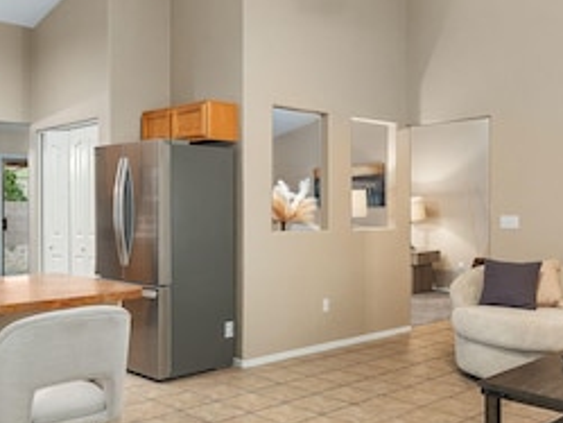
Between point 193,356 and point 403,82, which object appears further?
point 403,82

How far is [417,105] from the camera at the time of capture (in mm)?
6581

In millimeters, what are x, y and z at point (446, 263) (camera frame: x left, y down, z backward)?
(-2398, 791, -9928)

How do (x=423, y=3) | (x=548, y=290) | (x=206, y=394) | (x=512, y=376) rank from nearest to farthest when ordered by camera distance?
(x=512, y=376) → (x=206, y=394) → (x=548, y=290) → (x=423, y=3)

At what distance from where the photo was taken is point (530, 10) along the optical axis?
574 centimetres

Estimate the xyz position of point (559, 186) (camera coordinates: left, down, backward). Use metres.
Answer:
(-2.25, -0.19, -5.61)

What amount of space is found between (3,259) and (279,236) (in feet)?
15.6

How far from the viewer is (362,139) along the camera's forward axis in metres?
7.56

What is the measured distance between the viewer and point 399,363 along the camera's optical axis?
5493 millimetres

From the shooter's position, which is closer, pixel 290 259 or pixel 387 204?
pixel 290 259

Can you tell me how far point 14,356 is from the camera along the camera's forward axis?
201 centimetres

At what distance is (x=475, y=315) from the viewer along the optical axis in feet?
16.5

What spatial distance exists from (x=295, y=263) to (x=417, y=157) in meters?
5.20

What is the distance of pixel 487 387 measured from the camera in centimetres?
317

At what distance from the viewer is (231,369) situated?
5137 mm

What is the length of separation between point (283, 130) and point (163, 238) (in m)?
1.78

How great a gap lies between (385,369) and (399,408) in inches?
38.4

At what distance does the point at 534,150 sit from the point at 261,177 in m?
2.33

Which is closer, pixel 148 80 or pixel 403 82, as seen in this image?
pixel 148 80

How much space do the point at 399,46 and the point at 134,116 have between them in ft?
9.08

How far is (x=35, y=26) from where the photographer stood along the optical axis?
6.49m

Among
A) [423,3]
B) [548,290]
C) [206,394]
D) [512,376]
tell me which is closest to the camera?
[512,376]

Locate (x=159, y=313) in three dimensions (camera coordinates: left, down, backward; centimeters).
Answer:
(92, 76, -471)
